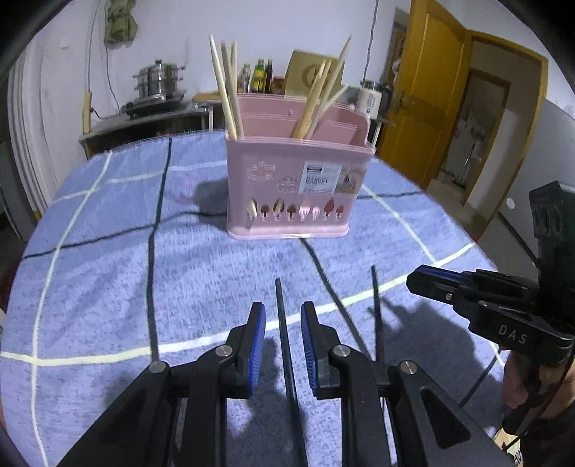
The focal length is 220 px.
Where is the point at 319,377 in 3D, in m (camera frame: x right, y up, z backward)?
(0.012, -0.045, -0.068)

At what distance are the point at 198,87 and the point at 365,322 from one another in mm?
1589

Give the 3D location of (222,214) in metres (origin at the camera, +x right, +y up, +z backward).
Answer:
(-0.075, 0.044, -0.259)

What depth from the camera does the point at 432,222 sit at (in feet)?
1.04

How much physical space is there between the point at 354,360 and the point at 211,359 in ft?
0.17

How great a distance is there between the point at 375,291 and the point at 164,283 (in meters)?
0.20

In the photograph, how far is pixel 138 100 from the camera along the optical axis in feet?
2.46

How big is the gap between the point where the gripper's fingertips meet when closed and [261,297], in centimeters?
6.1

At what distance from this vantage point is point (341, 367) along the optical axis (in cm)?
7.1

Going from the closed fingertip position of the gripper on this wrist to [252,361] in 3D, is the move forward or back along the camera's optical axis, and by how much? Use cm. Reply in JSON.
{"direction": "back", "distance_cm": 5.4}

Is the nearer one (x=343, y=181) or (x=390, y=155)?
(x=343, y=181)

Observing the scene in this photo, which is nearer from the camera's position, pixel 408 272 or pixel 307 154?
pixel 307 154

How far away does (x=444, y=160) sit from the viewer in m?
2.60

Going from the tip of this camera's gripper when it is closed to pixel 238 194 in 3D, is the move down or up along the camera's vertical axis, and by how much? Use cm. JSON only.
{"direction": "up", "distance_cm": 9.0}

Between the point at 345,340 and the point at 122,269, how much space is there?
0.724 feet

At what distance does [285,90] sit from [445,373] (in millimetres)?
1246

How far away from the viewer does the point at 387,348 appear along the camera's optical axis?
16.5 centimetres

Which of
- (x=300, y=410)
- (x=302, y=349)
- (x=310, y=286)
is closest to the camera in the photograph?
(x=300, y=410)

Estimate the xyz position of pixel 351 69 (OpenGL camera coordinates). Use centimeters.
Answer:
(50.0, 136.9, -117.8)

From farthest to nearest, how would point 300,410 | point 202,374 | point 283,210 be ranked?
point 283,210 → point 300,410 → point 202,374

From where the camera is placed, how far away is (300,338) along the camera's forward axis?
166 mm

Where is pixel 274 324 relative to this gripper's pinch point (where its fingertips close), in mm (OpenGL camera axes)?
(-9, -24, -41)

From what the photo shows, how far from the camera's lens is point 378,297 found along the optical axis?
202 millimetres

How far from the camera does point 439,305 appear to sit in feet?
0.66

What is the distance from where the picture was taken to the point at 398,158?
143.8 centimetres

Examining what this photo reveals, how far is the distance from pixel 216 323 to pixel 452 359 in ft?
0.76

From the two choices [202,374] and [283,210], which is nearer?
[202,374]
